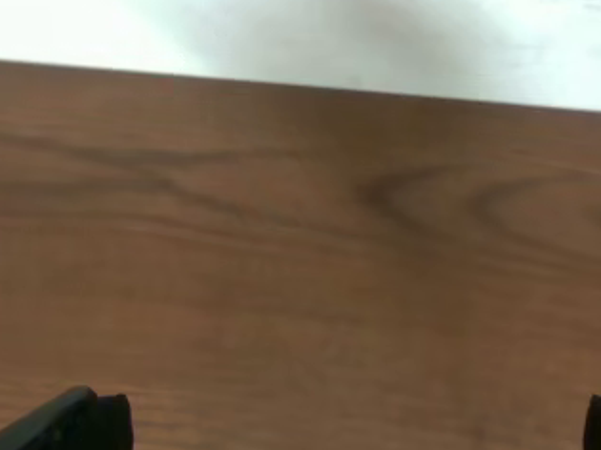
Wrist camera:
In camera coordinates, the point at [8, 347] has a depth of 50.4 cm.
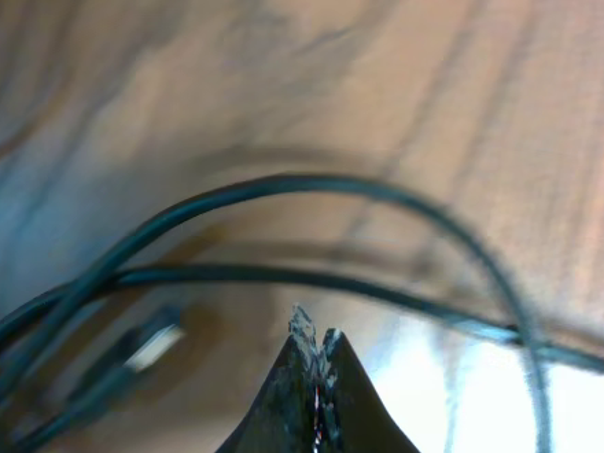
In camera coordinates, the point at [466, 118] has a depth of 12.5 cm.
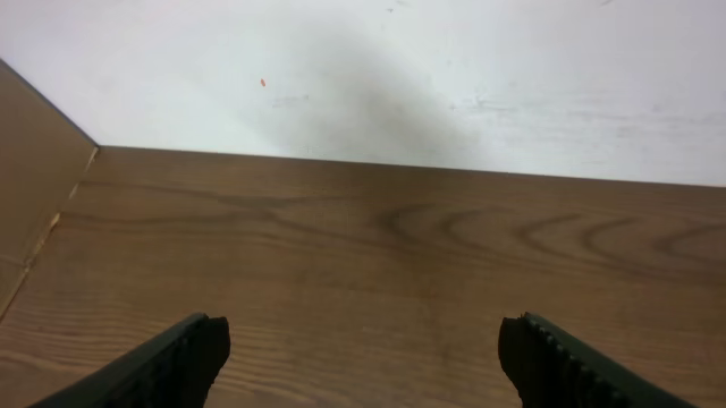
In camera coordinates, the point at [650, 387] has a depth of 6.1 cm.
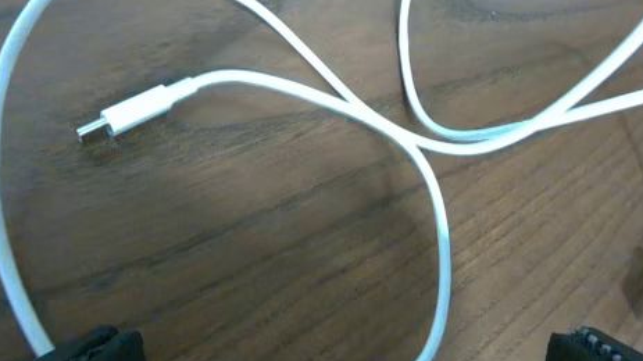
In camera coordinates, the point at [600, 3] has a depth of 22.3 cm.
